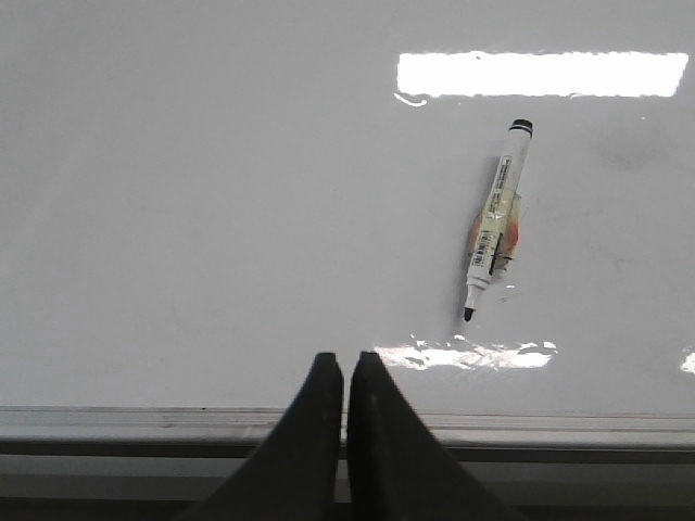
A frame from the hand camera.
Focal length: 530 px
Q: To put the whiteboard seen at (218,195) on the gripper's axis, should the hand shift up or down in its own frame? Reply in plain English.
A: Go down.
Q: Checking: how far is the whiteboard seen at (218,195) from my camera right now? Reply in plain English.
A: The depth is 14.2 in.
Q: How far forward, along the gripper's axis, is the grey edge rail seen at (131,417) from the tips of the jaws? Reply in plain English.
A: The grey edge rail seen at (131,417): 6.4 in.
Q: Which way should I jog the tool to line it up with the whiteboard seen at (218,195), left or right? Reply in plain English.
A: Should be left.
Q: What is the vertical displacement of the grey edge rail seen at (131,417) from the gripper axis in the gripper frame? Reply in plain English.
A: Around 5.4 in down, I think.
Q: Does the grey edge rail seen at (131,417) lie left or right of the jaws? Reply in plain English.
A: The grey edge rail seen at (131,417)? left.
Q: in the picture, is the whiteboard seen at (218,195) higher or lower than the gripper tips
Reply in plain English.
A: In the picture, the whiteboard seen at (218,195) appears higher than the gripper tips.
